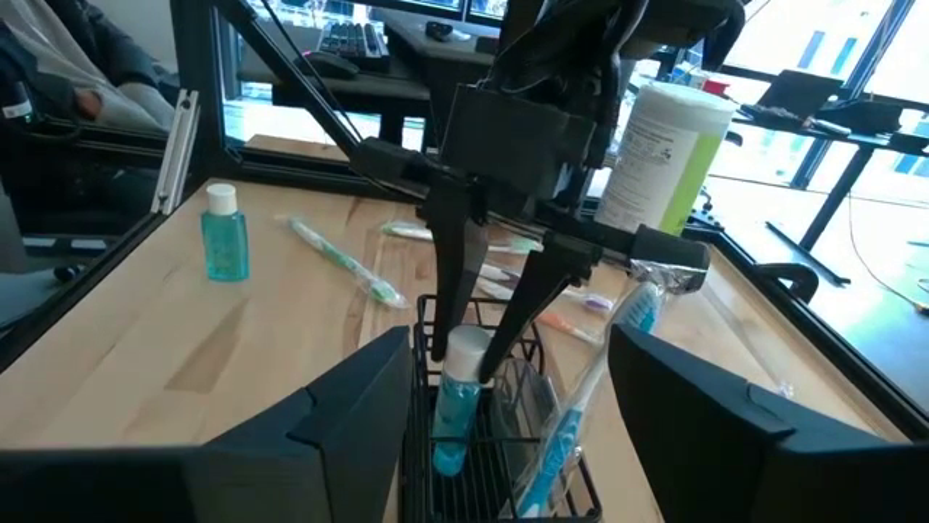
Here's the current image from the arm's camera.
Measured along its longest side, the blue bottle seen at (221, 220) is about nine centimetres.
